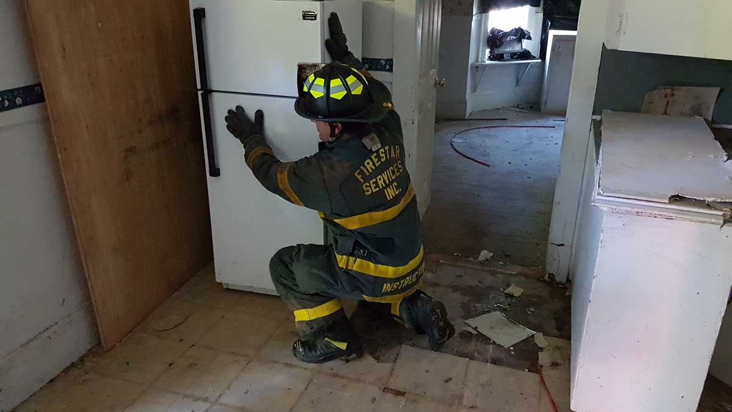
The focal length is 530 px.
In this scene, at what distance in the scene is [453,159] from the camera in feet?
16.4

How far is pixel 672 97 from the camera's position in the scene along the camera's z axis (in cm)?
234

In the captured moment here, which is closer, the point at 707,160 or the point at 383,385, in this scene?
the point at 707,160

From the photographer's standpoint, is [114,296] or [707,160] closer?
[707,160]

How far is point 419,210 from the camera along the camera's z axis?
3.51 metres

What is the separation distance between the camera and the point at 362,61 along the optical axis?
2.77m

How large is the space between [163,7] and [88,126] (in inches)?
27.0

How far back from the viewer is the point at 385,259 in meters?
2.10

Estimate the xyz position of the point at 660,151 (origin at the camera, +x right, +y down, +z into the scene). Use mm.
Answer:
(1013, -189, 1829)

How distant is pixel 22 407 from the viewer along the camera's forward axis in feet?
6.53

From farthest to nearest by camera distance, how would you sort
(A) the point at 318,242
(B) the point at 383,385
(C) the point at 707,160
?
(A) the point at 318,242, (B) the point at 383,385, (C) the point at 707,160

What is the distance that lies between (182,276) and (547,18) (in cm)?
592

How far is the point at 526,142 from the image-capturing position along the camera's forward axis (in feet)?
18.2

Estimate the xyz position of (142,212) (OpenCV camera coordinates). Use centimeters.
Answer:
(-102, 3, 242)

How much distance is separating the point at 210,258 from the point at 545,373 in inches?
73.2

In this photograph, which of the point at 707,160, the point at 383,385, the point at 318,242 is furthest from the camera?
the point at 318,242

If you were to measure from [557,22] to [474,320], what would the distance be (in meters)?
5.44

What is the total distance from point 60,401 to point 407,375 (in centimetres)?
134

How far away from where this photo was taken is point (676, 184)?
1.57m

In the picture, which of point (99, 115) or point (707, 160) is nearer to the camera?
point (707, 160)

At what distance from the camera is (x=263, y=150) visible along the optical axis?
6.91 feet

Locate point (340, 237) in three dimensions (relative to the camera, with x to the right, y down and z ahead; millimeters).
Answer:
(-103, 123, 2104)

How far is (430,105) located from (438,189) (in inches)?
39.9
